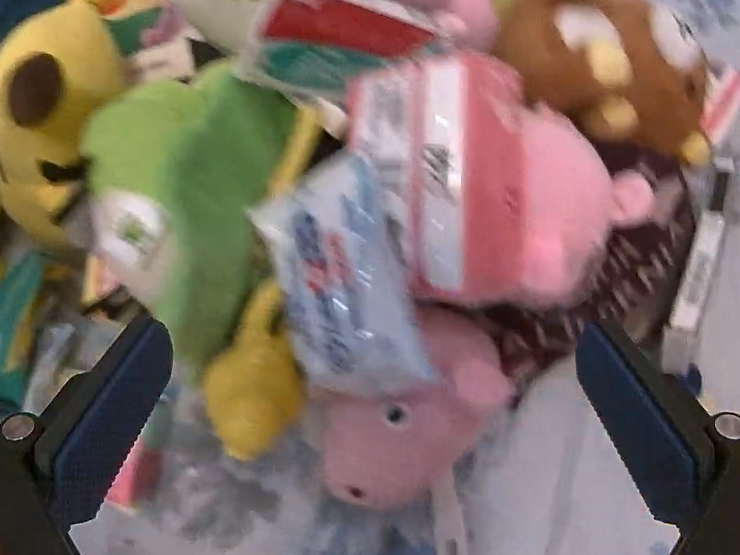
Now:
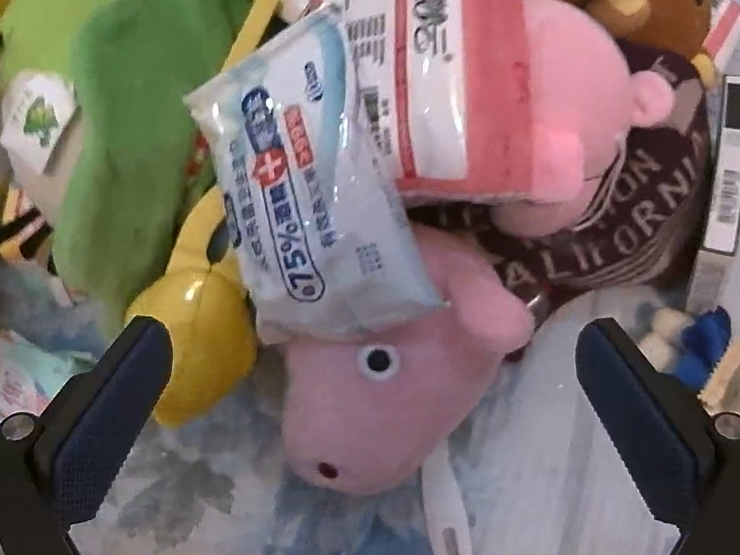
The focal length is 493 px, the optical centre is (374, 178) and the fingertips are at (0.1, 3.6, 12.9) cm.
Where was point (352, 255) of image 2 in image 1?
[375, 345]
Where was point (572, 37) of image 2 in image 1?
[561, 158]
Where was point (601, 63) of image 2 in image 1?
[585, 178]
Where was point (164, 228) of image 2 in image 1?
[234, 311]
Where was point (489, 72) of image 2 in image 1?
[484, 205]
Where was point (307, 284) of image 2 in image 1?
[342, 362]
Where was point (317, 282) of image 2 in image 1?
[349, 361]
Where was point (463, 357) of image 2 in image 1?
[458, 417]
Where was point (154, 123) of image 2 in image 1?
[224, 231]
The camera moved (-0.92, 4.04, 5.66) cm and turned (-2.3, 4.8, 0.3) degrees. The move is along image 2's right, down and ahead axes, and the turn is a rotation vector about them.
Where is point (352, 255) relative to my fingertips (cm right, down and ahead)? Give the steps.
Match in image 1: (375, 345)
Lens distortion: too large to triangulate
Depth by eye ≈ 14.9 cm
Right of the camera = (x - centre x) * depth / focal length = (352 - 374) * 14.9 / 493 = -0.7 cm
Down from the camera = (y - centre y) * depth / focal length = (255 - 178) * 14.9 / 493 = 2.3 cm
Offset = (right, down, depth) - fingertips = (-0.7, 2.3, 14.9) - (0.1, 3.6, 12.9) = (-0.8, -1.3, 2.0) cm
Would the fingertips close on that exact spot? no
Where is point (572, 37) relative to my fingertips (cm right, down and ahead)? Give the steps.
Match in image 1: (561, 158)
Lens distortion: too large to triangulate
Depth by eye ≈ 19.7 cm
Right of the camera ≈ 8.7 cm
Down from the camera ≈ -6.2 cm
Offset = (right, down, depth) - fingertips = (8.7, -6.2, 19.7) - (0.1, 3.6, 12.9) = (8.6, -9.8, 6.8) cm
Would the fingertips close on that exact spot? no
